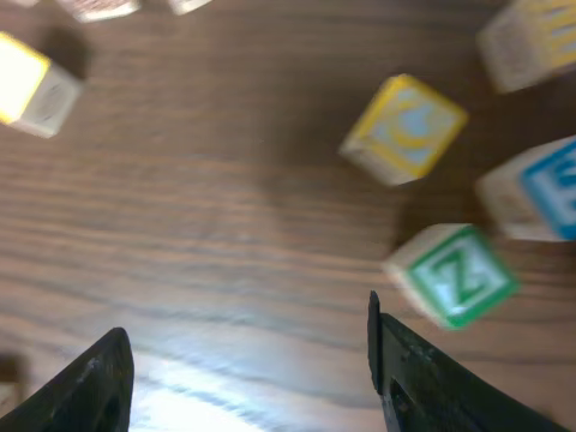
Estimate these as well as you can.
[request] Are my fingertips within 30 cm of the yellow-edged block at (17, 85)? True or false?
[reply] True
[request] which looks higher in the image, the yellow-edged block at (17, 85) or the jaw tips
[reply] In the image, the yellow-edged block at (17, 85) appears higher than the jaw tips.
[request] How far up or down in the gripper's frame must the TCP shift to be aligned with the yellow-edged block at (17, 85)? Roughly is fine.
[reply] Move 5 cm up.
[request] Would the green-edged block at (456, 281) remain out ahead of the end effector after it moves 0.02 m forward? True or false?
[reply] True
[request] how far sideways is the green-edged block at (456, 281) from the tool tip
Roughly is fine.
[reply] That's 8 cm right.
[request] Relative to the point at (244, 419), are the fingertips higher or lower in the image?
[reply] In the image, the fingertips appear higher than the point at (244, 419).
